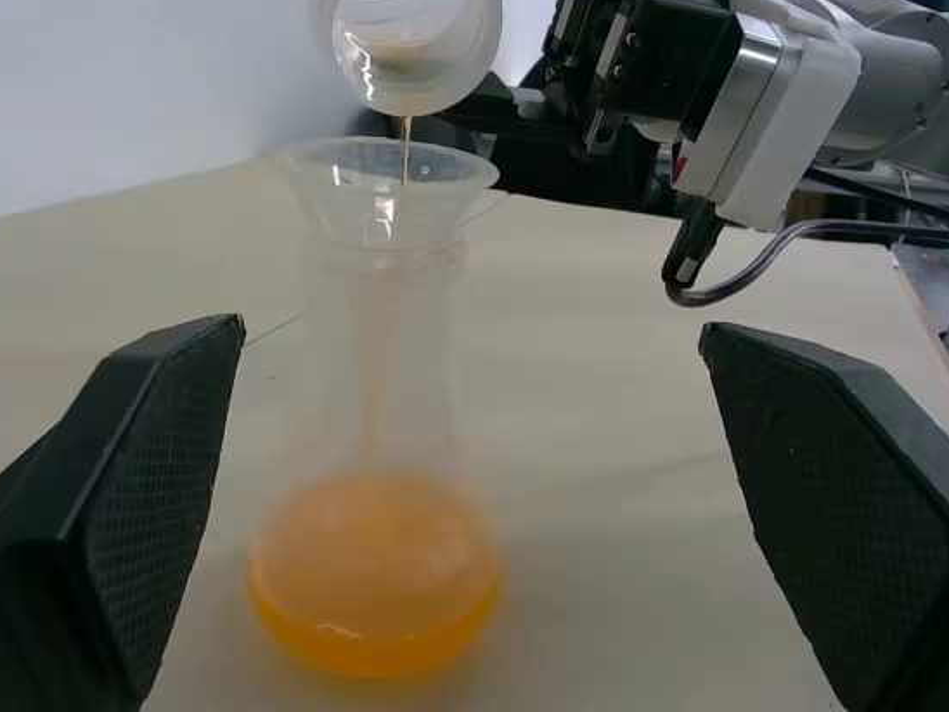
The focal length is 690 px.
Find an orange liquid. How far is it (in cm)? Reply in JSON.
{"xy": [406, 565], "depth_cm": 25.3}
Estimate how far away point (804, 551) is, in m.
0.073
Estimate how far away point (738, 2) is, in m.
0.194
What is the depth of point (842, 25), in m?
0.215
